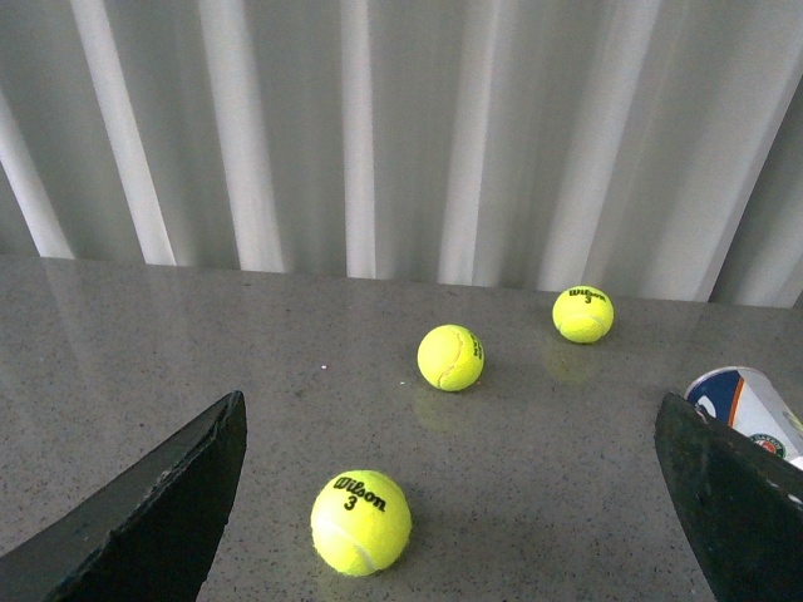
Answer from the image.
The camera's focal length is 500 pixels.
For the yellow ball, the width is 6.9 cm.
The segment joining the can at (747, 406) and the yellow ball at (359, 522) has a length of 28.4 cm.
From the lens, the can is about 35.4 cm away.
